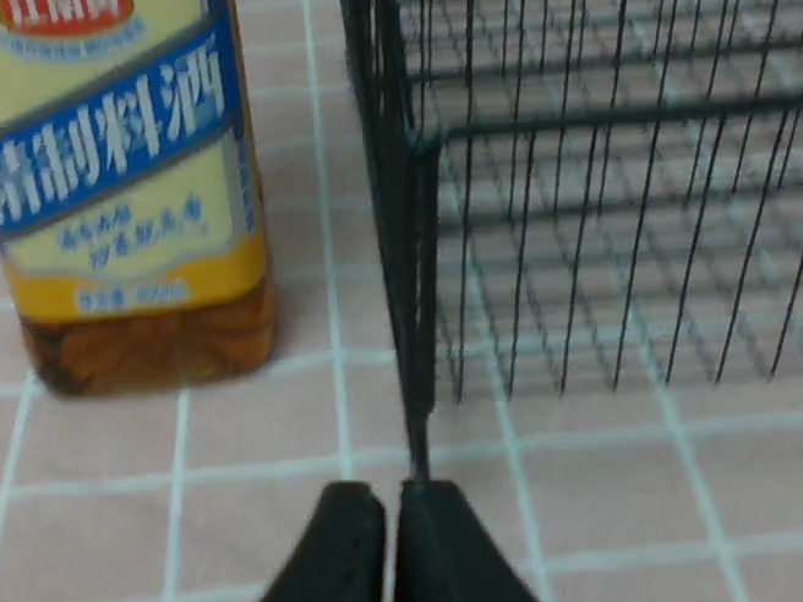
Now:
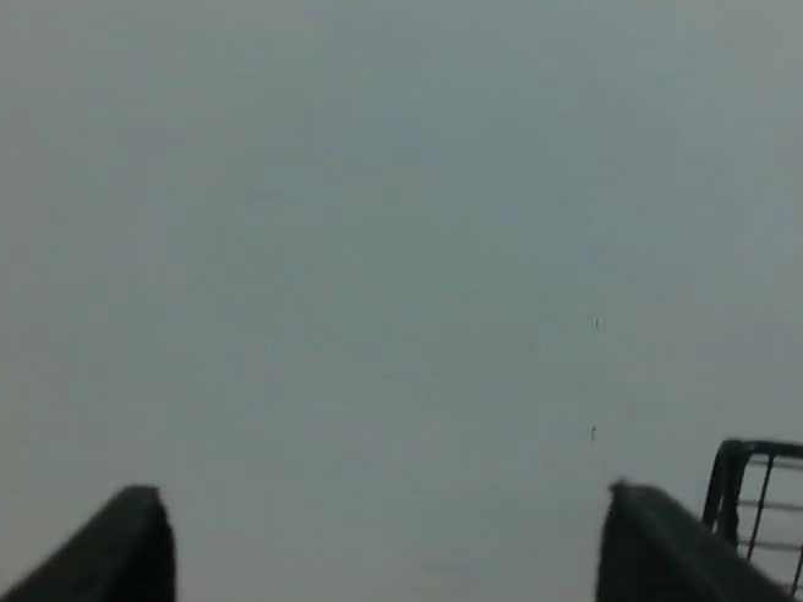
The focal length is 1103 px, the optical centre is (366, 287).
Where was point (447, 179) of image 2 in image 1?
out of view
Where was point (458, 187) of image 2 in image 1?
out of view
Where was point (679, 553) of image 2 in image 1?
on the gripper
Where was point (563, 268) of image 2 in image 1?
out of view
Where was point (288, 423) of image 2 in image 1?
out of view
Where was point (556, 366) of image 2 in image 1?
out of view
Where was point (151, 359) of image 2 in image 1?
out of view
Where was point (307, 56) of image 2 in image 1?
out of view
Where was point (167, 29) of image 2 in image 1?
out of view
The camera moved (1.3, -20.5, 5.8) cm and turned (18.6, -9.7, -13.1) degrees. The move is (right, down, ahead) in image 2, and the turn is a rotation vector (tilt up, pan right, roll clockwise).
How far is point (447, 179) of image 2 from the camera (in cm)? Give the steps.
Same point in image 1: out of view, so can't triangulate
Estimated depth ≈ 41.7 cm
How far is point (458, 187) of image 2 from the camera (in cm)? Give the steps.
Same point in image 1: out of view, so can't triangulate
Estimated depth ≈ 41.7 cm
